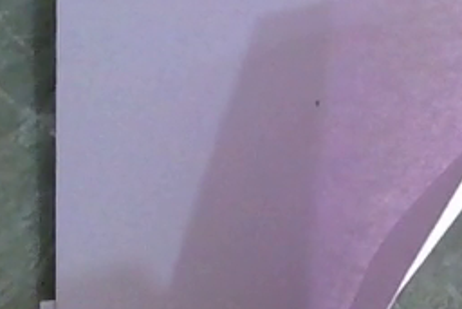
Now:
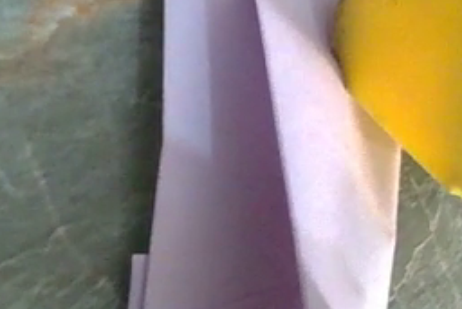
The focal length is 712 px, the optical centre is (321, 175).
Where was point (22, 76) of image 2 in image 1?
out of view
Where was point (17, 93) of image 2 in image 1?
out of view
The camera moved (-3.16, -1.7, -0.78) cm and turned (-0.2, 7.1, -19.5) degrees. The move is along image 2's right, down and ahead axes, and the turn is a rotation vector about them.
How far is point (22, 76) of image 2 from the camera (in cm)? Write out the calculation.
In image 1: out of view, so can't triangulate
Depth ≈ 8.3 cm
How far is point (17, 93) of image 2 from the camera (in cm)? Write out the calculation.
In image 1: out of view, so can't triangulate
Depth ≈ 8.2 cm
